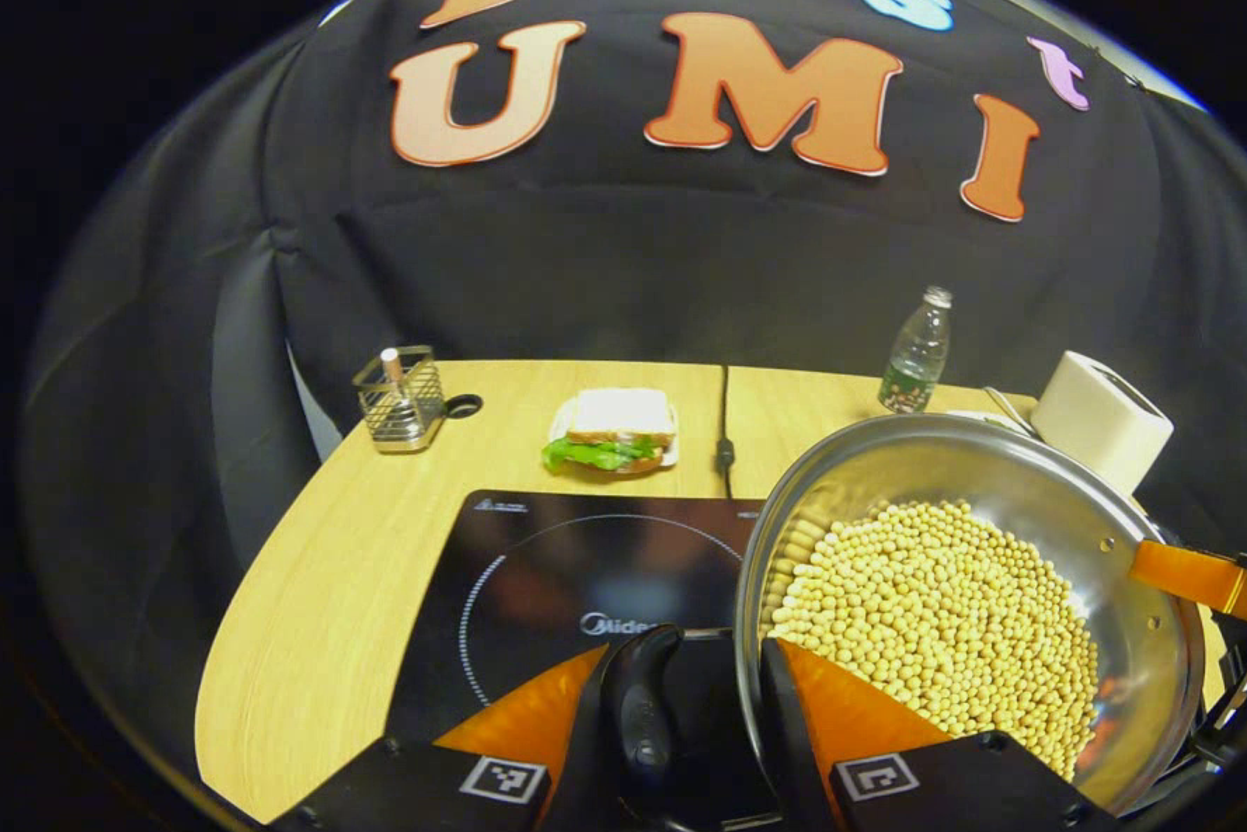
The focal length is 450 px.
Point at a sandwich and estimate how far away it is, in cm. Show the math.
Position in the image: (615, 439)
Endpoints: (565, 428), (674, 432)
Apparent span = √((674 - 565)² + (432 - 428)²) = 109 px
Real span ≈ 11.4 cm
Distance from the camera = focal length × real span / apparent span = 450 × 11.4 / 109 = 47.1 cm
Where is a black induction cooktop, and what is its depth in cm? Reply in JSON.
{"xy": [571, 570], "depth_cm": 29.4}
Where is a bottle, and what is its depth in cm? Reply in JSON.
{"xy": [920, 348], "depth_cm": 45.3}
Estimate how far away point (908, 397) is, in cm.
48.4
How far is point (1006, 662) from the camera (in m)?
0.160
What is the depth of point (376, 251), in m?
0.533
